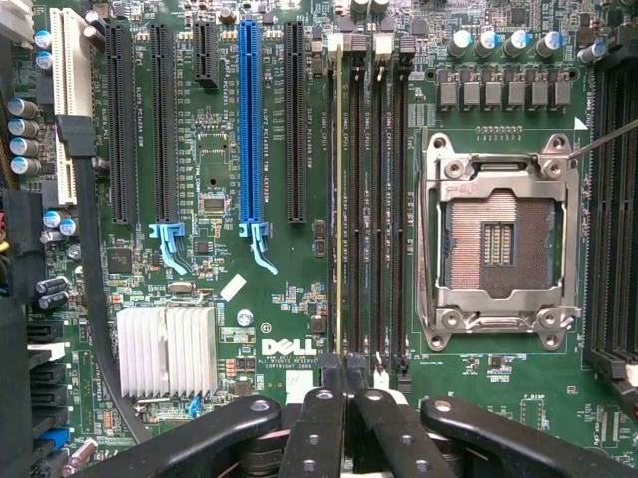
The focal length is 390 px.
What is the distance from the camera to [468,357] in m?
0.19

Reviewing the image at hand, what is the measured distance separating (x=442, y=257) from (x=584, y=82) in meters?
0.11

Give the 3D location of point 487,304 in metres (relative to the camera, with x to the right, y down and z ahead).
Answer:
(0.081, 0.029, 0.186)

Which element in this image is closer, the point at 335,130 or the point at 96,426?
the point at 335,130

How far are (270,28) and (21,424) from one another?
0.21 meters

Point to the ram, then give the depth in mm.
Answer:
[336,200], 187 mm

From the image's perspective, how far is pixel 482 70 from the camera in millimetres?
184

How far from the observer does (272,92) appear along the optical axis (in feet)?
0.61

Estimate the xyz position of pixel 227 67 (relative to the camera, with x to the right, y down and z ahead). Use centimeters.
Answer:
(-4.3, -8.4, 18.6)

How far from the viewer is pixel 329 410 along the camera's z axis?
0.10 metres

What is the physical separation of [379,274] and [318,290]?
3.0cm

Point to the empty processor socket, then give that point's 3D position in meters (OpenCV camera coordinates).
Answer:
[499,239], at (0.087, -0.002, 0.187)

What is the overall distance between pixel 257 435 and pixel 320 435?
1.7cm

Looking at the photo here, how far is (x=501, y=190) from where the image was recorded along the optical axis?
184 millimetres

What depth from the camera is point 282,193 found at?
0.621 ft

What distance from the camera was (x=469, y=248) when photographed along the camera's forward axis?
0.612ft

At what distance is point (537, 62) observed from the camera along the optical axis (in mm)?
183
